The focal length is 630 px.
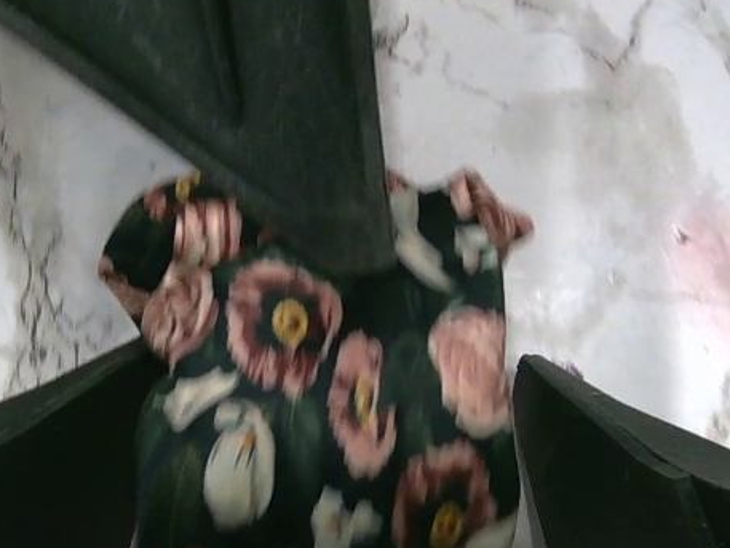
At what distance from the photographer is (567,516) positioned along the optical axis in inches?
4.54

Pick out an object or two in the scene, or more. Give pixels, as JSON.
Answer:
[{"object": "rolled tie", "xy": [334, 430]}]

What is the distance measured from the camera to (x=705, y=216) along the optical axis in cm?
16.7

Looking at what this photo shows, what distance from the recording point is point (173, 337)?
0.351 ft

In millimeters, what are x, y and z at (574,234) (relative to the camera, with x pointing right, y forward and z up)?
(55, 165, 10)

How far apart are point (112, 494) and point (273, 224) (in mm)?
60

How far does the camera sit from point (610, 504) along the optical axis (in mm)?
96

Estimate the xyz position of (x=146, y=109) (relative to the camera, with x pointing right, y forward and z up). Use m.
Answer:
(-0.035, 0.099, 0.026)

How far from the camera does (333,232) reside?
11.0 cm

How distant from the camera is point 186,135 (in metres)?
0.102

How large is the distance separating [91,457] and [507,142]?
127 millimetres

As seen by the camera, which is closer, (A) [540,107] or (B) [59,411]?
(B) [59,411]

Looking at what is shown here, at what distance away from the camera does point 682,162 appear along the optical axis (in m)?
0.171

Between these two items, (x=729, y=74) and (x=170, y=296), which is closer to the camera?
(x=170, y=296)

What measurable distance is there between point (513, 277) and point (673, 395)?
0.159ft

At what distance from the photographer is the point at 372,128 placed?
0.352 ft

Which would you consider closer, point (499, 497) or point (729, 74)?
point (499, 497)

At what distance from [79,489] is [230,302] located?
0.133 ft
